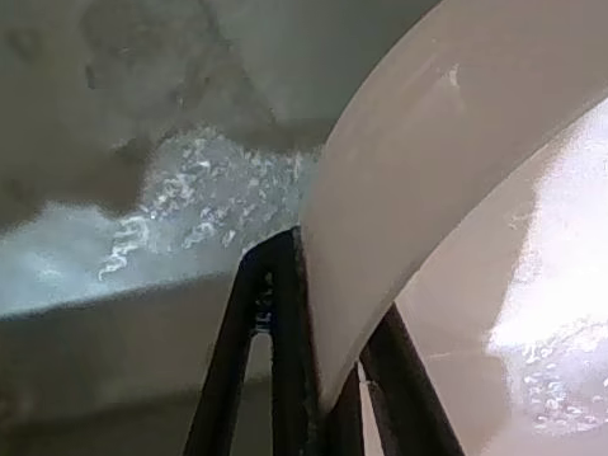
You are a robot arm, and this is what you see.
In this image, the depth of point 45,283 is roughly 37.9 cm.
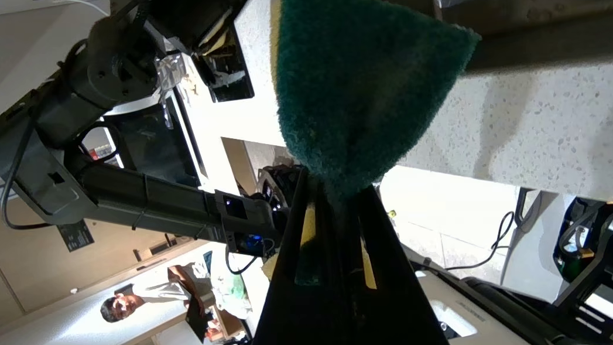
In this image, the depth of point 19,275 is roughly 276.6 cm.
